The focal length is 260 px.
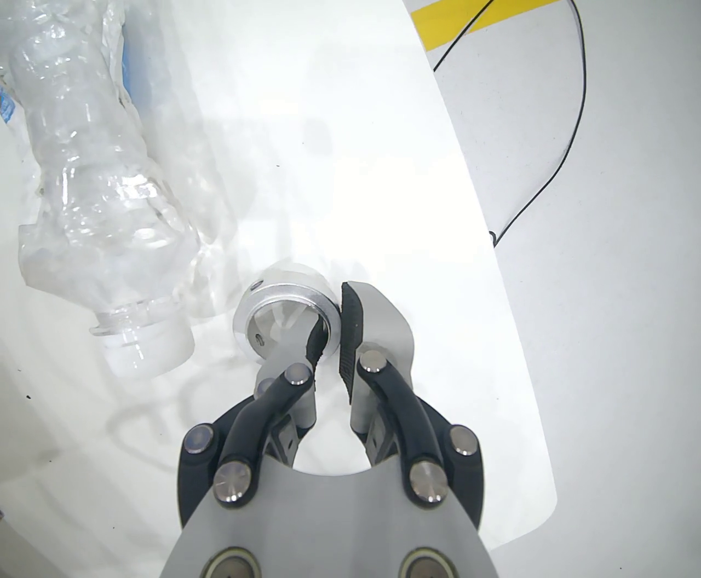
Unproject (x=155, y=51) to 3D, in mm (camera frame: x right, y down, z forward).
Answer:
(-77, -105, 103)

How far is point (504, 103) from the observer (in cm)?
66.9

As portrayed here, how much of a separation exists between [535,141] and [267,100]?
3.034ft

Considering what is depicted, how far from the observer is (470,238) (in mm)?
131

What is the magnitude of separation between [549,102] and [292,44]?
962 mm

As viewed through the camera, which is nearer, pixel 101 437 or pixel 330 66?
pixel 330 66

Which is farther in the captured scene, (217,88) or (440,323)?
(440,323)

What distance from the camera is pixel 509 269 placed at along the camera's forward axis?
81.0 centimetres

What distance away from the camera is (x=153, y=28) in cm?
10.1

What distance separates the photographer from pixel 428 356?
150 mm

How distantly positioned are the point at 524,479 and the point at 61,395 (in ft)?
1.01

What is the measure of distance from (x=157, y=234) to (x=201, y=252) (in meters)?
0.04

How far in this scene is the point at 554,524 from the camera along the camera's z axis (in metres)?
1.00

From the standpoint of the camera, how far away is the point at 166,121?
111 mm

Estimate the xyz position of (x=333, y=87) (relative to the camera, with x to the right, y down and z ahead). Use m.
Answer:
(-0.001, -0.091, 0.111)

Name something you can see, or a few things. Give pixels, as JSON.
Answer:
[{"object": "small metal ring", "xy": [285, 299]}]

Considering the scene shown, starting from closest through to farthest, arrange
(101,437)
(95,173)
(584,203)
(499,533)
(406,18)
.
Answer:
(95,173) < (406,18) < (101,437) < (499,533) < (584,203)

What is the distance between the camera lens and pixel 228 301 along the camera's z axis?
0.13 m
